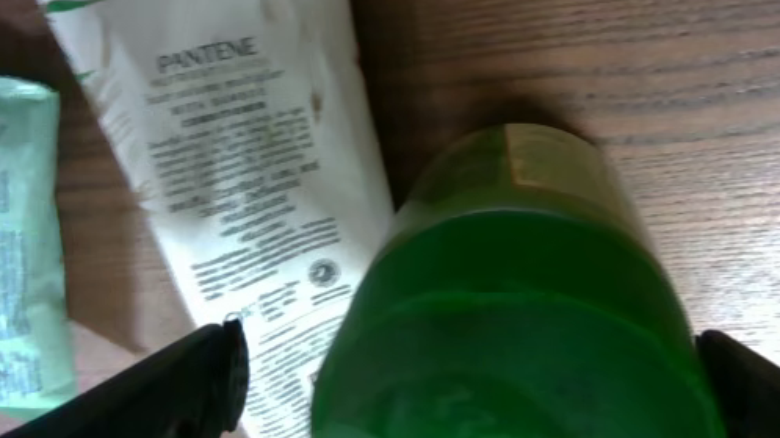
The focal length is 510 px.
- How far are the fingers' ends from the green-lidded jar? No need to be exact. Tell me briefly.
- About 3 centimeters straight-line.
